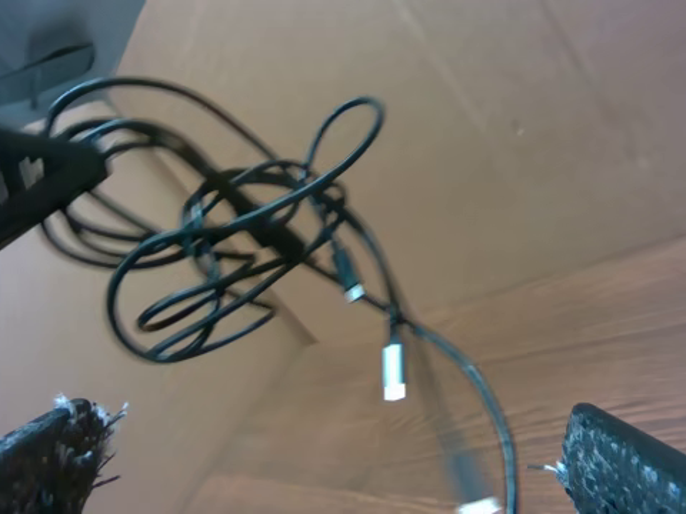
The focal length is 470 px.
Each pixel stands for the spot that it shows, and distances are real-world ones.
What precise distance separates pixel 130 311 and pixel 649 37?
3.221ft

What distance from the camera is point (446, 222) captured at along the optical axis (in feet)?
2.454

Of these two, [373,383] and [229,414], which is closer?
[373,383]

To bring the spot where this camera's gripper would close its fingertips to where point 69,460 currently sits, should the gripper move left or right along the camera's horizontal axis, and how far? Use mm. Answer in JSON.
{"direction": "left", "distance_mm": 47}

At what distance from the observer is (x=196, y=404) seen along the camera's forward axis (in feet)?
3.336

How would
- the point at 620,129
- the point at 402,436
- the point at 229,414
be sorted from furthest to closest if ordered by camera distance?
1. the point at 229,414
2. the point at 402,436
3. the point at 620,129

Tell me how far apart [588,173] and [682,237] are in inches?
5.46

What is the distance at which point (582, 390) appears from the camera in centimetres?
49.3

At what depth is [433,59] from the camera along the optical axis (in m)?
0.603

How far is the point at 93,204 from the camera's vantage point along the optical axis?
0.993 metres

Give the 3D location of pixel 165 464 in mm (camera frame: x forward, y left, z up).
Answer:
(938, 362, -423)

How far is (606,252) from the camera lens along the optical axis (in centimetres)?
63.9

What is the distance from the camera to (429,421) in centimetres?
62.3

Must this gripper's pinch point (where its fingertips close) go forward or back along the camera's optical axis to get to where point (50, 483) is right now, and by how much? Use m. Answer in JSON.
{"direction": "back", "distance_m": 0.020}

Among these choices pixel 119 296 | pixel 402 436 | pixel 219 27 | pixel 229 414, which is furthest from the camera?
pixel 229 414

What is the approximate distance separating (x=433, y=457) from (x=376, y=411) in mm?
179

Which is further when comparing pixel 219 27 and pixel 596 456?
pixel 219 27

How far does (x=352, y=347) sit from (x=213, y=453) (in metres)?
0.383

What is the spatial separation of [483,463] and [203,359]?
0.722 m

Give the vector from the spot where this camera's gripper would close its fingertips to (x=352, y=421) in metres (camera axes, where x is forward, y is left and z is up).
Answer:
(0.662, -0.016, -0.235)

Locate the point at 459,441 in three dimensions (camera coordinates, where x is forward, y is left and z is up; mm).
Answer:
(556, -140, -222)

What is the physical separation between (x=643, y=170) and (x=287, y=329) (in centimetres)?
87.3

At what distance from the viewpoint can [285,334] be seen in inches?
46.97

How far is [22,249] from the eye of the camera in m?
0.876

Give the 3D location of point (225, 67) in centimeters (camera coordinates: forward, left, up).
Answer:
(79.0, 20.2, 32.5)

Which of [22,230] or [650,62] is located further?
[650,62]

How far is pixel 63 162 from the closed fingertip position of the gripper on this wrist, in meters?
0.181
